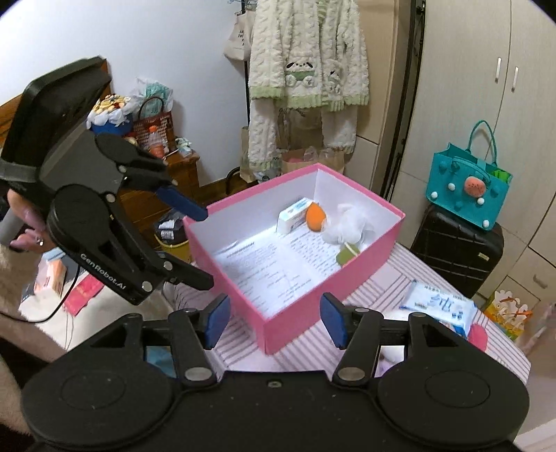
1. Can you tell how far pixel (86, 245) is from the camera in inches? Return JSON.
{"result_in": 4.6}
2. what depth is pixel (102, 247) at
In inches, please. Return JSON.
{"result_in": 5.1}
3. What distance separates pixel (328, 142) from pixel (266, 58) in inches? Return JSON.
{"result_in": 23.3}
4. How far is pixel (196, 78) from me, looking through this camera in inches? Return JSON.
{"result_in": 46.0}
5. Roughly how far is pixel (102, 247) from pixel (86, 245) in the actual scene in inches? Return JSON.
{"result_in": 0.5}
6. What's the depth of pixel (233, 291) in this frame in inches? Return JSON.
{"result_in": 11.1}
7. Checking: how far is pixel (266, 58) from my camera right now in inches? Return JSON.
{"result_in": 29.2}
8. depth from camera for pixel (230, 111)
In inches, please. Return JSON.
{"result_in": 55.8}
